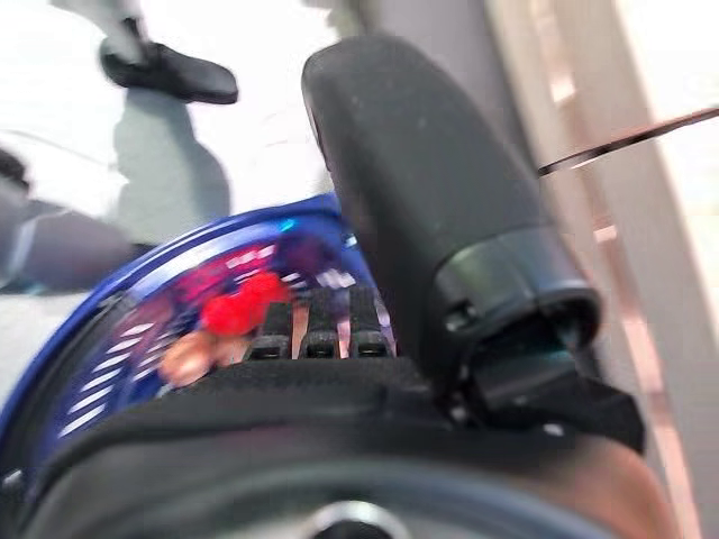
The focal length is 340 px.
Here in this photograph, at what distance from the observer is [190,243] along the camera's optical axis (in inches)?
8.94

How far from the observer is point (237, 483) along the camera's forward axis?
1.95 inches

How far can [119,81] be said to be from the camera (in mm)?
484

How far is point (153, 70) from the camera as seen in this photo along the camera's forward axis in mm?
484

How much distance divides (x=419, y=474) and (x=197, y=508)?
0.032 metres

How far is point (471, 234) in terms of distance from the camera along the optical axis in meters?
0.058

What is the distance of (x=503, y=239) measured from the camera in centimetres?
5.7

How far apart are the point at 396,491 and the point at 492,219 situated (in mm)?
44

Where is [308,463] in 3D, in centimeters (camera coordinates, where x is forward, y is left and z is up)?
(5.0, 0.7, -2.9)

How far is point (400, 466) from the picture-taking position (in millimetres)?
48

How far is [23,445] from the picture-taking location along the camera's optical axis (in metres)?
0.189

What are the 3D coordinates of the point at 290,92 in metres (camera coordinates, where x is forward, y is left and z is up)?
(0.559, 0.103, 0.278)

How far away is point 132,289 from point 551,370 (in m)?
0.232
